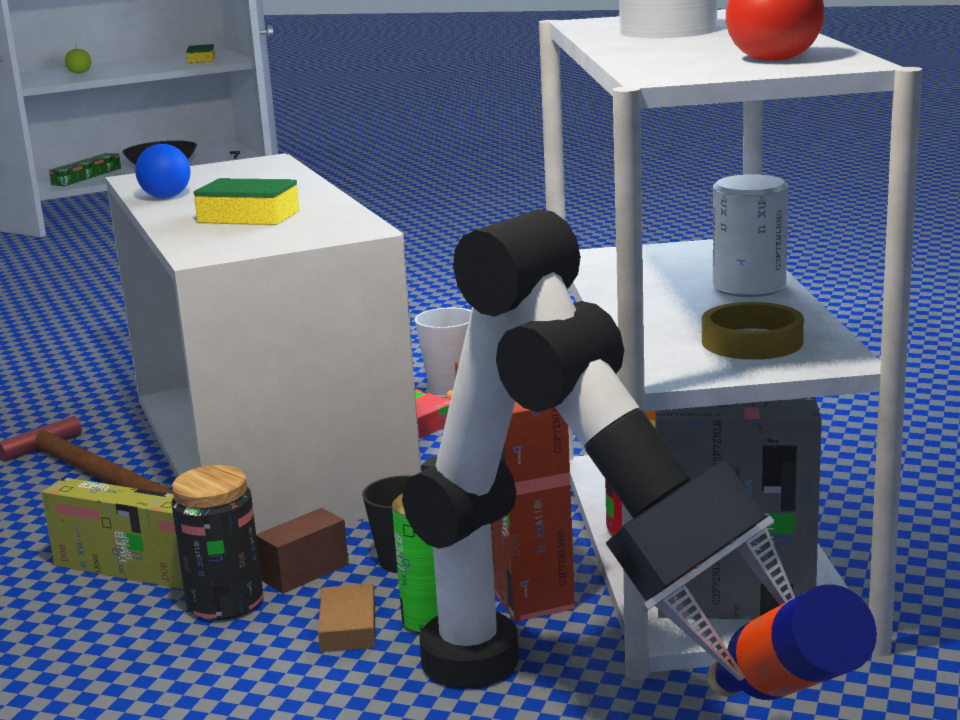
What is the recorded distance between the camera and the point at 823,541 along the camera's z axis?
59.31 inches

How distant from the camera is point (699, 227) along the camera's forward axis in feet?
8.86

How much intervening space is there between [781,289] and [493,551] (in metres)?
0.39

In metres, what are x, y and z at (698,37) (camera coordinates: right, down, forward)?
(0.208, -0.307, 1.350)

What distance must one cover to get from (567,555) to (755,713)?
0.25m

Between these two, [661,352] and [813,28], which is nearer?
[813,28]

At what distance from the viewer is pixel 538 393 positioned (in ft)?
3.59

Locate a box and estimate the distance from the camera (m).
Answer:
(113, 531), 1.495 m

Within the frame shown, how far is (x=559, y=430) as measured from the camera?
52.50 inches

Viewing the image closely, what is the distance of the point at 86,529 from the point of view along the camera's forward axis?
4.956 feet

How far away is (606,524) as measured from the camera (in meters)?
1.52

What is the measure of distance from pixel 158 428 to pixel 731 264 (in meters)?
0.83

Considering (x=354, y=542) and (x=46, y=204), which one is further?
(x=46, y=204)

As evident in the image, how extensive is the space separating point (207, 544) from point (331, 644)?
15.8 cm

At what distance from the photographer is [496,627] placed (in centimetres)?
131.0

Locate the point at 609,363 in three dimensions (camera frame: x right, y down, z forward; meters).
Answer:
(0.102, 0.003, 1.114)

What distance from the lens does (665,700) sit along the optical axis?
124.9cm

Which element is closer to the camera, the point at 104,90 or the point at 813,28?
the point at 813,28
